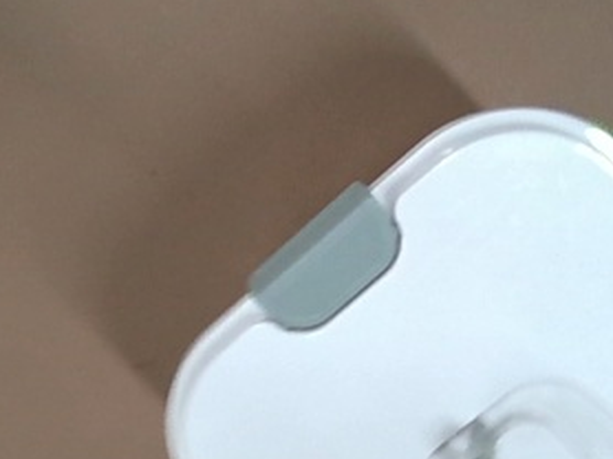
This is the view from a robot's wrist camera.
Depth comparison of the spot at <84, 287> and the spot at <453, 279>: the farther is the spot at <84, 287>.
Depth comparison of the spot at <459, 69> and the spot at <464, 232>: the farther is the spot at <459, 69>.
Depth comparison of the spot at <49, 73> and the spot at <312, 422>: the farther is the spot at <49, 73>.
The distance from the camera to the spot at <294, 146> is 49 centimeters.
